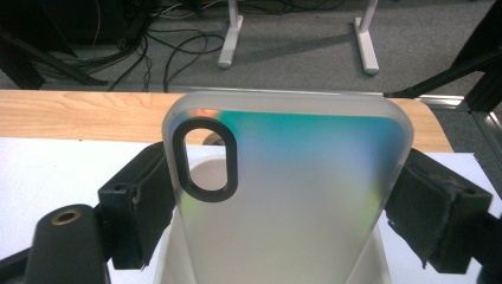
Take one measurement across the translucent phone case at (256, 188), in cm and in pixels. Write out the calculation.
Real size ≈ 6.4 cm
Edge pixels: (174, 188), (391, 188)
Apparent size = 391 − 174 = 217 px
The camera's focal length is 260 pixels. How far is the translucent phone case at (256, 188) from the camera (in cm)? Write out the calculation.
Depth = focal length × real size ÷ apparent size = 260 × 6.4 ÷ 217 = 7.7 cm
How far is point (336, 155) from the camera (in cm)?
6.9
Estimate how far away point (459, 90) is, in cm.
123.6
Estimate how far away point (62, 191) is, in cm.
23.9
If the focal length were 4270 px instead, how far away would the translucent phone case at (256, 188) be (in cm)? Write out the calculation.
Depth = focal length × real size ÷ apparent size = 4270 × 6.4 ÷ 217 = 125.9 cm
